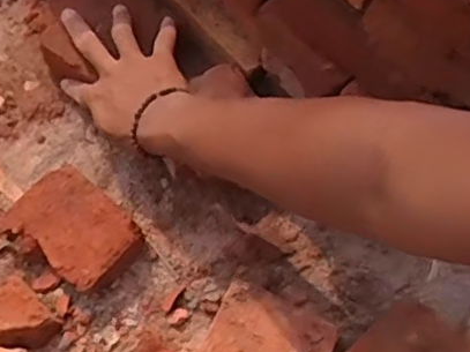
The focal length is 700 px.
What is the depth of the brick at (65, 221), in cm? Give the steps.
Endpoints: (31, 185), (121, 270)
Real size ≈ 11.2 cm
Size in pixels = √((121 − 31)² + (270 − 185)²) = 124 px
Distance = focal length × real size / size in pixels = 700 × 11.2 / 124 = 63.2 cm
